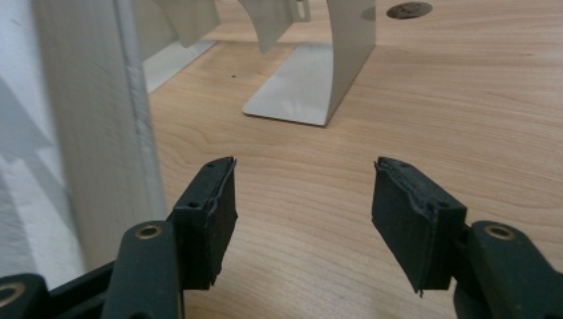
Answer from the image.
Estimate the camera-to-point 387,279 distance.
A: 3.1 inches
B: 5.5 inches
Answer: B: 5.5 inches
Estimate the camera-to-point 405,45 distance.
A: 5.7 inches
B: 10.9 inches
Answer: B: 10.9 inches
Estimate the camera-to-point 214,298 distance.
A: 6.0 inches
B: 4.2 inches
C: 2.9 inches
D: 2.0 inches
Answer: A: 6.0 inches
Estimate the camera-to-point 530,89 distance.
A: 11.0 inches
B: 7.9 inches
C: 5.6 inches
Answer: B: 7.9 inches
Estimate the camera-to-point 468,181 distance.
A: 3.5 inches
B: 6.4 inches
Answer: B: 6.4 inches
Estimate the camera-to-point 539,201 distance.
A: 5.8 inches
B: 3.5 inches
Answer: A: 5.8 inches
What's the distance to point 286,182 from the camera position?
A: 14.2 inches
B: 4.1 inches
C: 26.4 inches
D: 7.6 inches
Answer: D: 7.6 inches
